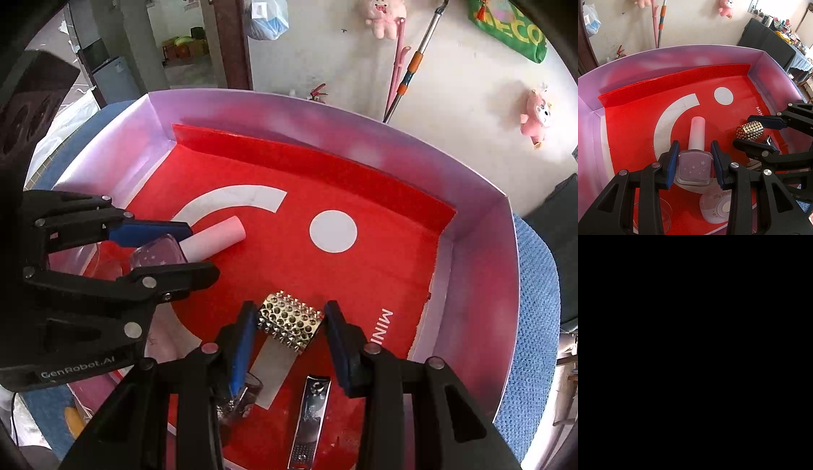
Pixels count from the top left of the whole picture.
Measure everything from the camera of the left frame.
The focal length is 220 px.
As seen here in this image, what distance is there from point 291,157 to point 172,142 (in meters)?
0.143

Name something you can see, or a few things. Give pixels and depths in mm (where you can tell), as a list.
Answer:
- nail clipper [307, 415]: 92 mm
- leaning mop handle [415, 61]
- small glittery jar [235, 402]
- studded gold cuff [289, 327]: 100 mm

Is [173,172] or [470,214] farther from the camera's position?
[173,172]

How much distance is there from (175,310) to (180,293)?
3.7 centimetres

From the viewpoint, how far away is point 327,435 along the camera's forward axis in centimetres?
9.2

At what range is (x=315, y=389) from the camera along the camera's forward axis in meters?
0.096

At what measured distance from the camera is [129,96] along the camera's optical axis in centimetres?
122.7

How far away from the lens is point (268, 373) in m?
0.111

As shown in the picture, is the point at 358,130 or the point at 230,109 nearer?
the point at 358,130

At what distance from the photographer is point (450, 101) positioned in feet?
1.886

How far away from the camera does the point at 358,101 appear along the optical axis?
0.851 metres

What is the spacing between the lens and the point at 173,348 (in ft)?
0.360

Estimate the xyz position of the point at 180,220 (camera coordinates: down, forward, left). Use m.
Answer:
(-0.023, 0.154, 0.083)

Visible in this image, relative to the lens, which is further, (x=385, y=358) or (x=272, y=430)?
(x=272, y=430)

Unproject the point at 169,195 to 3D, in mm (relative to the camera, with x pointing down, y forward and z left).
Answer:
(-47, 165, 102)

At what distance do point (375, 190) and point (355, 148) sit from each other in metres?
0.033

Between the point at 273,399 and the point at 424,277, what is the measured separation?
0.393 feet

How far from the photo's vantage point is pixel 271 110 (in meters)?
0.125
